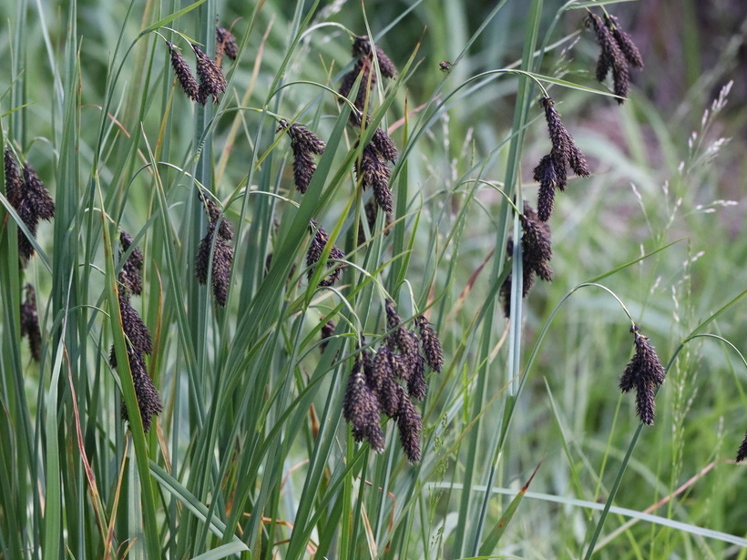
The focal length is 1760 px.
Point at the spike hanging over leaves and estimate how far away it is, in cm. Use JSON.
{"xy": [643, 375], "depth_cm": 57.4}
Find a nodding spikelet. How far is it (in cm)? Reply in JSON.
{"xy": [528, 257], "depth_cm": 62.3}
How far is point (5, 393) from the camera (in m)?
0.651
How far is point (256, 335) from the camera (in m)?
0.597
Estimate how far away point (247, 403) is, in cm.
60.6
